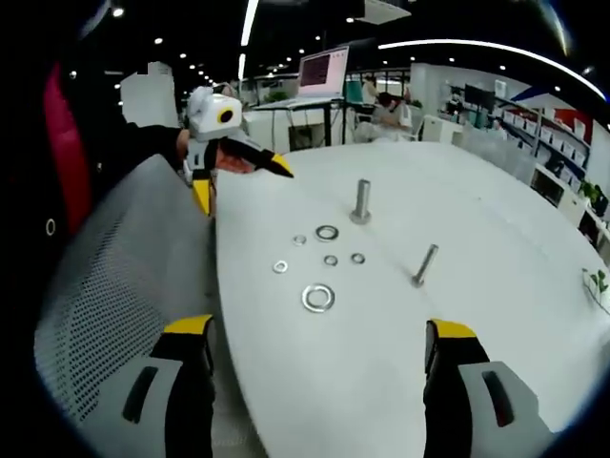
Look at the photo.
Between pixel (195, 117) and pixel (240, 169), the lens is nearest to pixel (195, 117).
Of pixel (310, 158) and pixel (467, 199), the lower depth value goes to pixel (467, 199).
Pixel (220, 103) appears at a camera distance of 0.209 m.
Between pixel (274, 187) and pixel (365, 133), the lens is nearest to pixel (274, 187).
